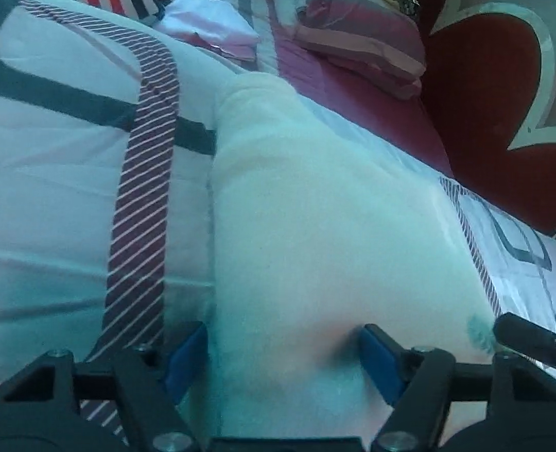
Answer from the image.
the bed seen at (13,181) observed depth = 12.7 cm.
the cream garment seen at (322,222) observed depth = 17.8 cm.
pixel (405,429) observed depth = 6.3 cm.
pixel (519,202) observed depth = 98.9 cm.
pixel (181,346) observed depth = 11.6 cm.
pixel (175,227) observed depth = 16.8 cm.
